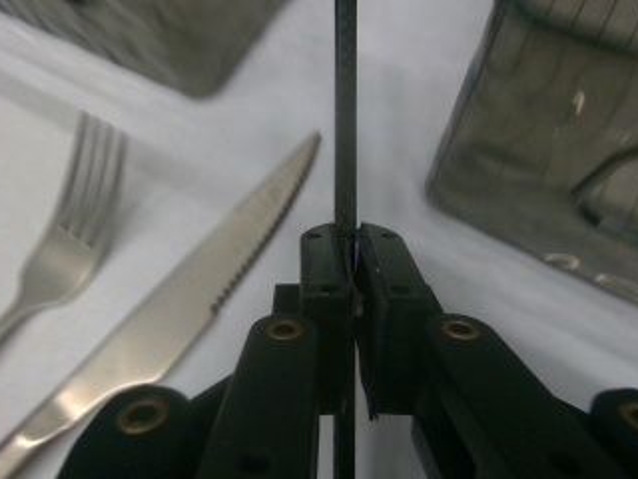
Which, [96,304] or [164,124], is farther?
[164,124]

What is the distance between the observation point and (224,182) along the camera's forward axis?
151 millimetres

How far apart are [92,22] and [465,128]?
13.3cm

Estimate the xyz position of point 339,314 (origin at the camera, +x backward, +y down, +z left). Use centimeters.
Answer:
(-7.7, 1.3, -0.4)

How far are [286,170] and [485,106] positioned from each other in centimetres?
7.3

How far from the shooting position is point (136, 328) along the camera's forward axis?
13.1 centimetres

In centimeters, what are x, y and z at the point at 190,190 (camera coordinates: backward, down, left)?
(-15.0, -1.7, 4.5)

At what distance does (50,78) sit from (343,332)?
16.8 centimetres

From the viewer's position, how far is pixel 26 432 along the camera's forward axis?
0.397 feet

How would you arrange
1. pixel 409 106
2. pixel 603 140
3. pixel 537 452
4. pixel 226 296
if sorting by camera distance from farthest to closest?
1. pixel 409 106
2. pixel 226 296
3. pixel 603 140
4. pixel 537 452

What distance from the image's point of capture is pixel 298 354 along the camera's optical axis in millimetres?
65

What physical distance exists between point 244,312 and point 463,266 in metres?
0.070

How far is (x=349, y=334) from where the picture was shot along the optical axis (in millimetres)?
80

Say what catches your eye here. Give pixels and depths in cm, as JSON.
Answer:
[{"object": "fork", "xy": [62, 260], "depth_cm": 14.0}, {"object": "chopstick", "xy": [345, 120], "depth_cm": 9.8}]

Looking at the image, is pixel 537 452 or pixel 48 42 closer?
pixel 537 452

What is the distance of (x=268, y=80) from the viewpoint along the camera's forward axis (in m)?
0.166

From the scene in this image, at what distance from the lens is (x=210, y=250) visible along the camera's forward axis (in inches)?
5.50

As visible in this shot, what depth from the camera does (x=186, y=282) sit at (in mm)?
136
